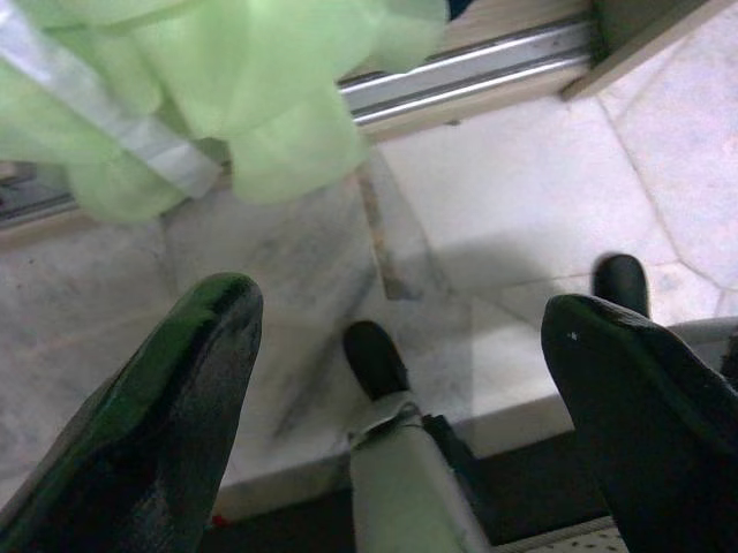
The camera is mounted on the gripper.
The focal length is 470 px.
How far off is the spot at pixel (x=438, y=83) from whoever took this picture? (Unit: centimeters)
56cm

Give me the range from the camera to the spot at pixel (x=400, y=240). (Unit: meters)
0.65m

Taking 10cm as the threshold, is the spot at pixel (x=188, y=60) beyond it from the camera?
yes

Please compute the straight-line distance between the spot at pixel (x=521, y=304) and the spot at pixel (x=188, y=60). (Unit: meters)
0.55m

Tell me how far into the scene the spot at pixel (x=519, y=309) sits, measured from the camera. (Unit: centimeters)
66cm

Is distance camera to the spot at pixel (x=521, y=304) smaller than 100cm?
yes

